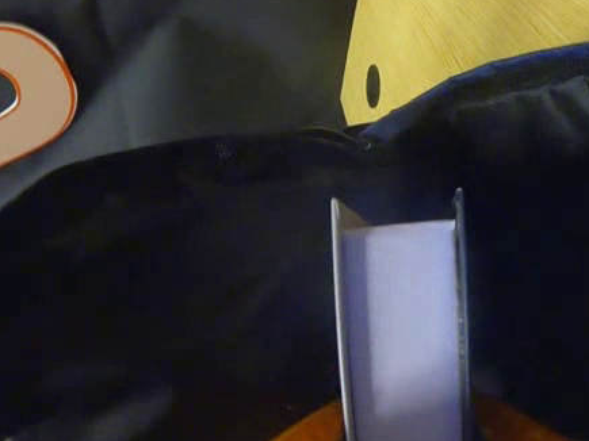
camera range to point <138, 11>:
429 mm.
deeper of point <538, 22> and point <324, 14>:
Point <324, 14>.
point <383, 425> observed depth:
110 mm.
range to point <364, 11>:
481 mm.
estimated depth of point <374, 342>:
119 mm.
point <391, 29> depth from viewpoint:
402 mm.
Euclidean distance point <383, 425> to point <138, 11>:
506 mm.
